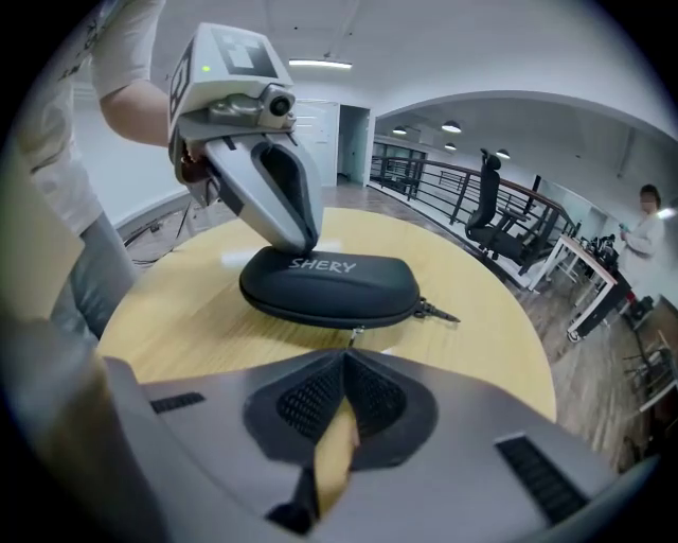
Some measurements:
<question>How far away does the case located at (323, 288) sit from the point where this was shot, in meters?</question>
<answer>About 0.108 meters.</answer>
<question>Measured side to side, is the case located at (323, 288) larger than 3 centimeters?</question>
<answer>Yes.</answer>
